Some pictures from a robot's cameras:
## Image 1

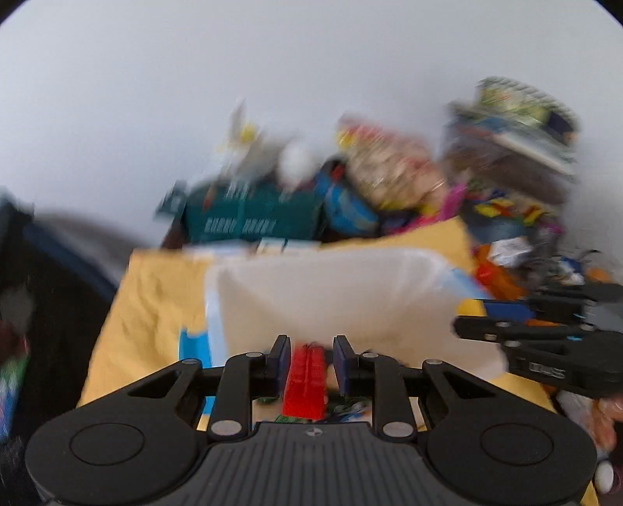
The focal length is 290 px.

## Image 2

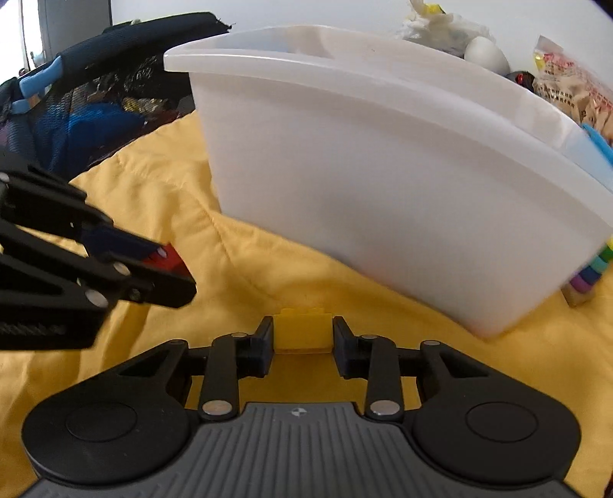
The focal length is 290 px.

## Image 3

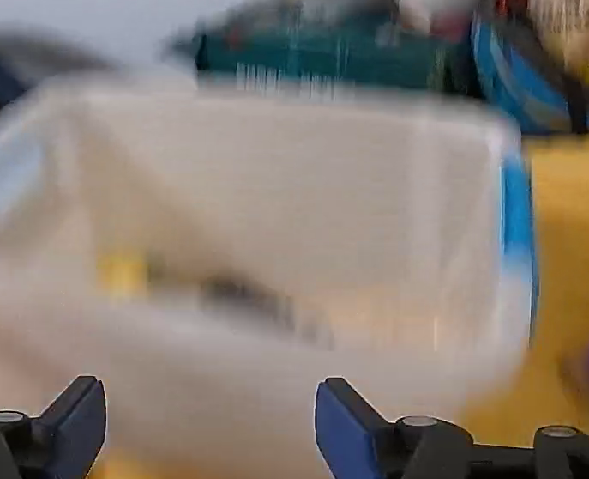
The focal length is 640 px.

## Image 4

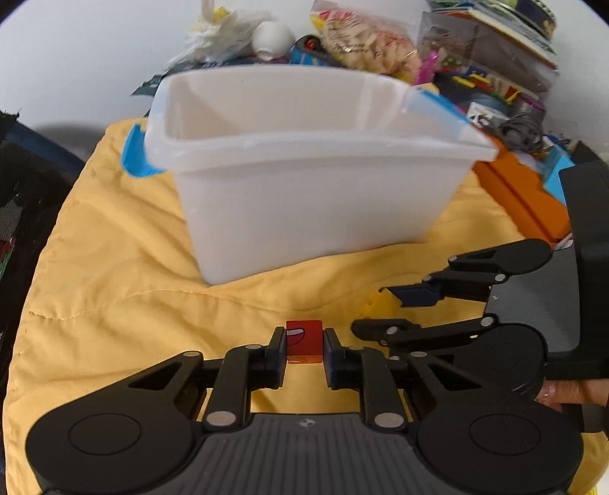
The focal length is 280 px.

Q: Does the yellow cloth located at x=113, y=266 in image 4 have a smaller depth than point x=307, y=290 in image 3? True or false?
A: true
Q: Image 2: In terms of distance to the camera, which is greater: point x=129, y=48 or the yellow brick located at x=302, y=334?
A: point x=129, y=48
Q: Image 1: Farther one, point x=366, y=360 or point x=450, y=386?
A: point x=366, y=360
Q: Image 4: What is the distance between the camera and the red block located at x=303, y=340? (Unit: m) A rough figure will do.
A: 0.14 metres
